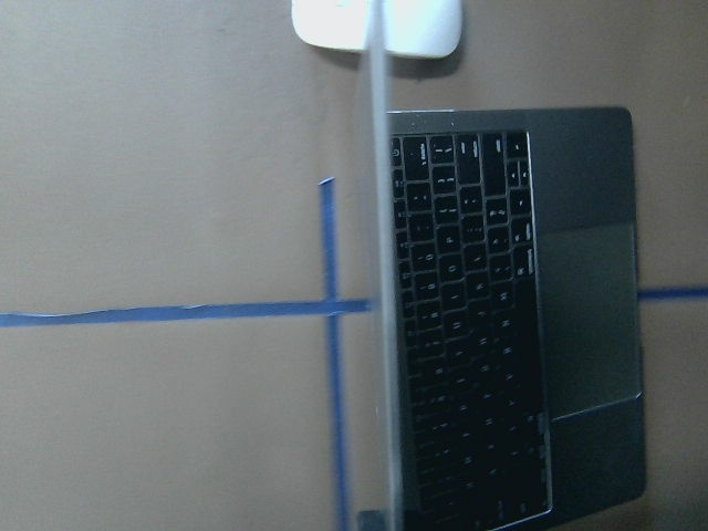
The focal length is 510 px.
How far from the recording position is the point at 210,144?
1.119 ft

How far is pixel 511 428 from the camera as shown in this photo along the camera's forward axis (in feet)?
1.192

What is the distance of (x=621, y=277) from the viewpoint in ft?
1.249

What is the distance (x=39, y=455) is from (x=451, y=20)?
0.401 meters

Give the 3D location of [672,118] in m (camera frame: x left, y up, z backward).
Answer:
(-0.241, 0.114, -0.389)

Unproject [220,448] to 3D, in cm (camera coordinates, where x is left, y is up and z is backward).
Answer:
(9.3, -12.5, -35.8)

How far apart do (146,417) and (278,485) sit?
103 mm

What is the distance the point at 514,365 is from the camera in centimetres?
36.1

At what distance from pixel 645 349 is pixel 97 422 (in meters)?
0.403

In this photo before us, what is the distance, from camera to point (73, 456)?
344 millimetres

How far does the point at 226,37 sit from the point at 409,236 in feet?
0.584

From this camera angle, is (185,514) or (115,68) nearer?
(115,68)

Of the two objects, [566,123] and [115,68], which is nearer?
[115,68]

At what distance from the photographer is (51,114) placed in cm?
32.5

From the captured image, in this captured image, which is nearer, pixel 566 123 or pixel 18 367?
pixel 18 367

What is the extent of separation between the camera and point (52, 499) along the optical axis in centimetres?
34.5

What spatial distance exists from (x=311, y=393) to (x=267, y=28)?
0.250 metres

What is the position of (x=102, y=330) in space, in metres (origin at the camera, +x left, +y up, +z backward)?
(0.167, -0.041, -0.341)

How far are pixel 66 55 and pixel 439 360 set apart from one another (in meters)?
0.311

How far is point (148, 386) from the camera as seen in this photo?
1.142ft

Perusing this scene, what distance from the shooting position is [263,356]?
0.357 metres
